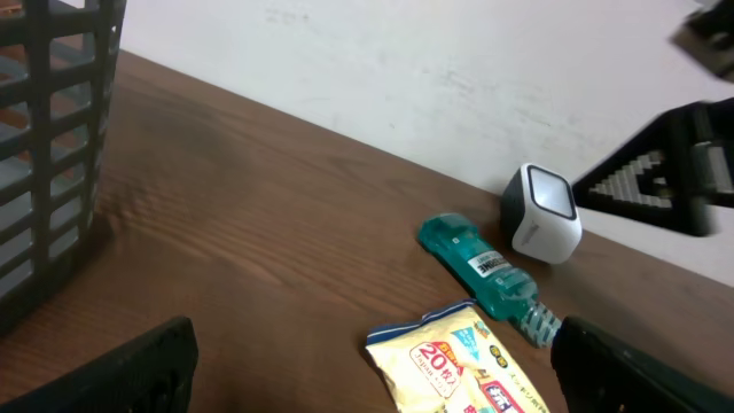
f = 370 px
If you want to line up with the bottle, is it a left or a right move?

right

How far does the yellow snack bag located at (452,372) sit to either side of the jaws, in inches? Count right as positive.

2.3

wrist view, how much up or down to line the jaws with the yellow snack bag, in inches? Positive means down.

5.6

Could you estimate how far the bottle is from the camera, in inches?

14.9

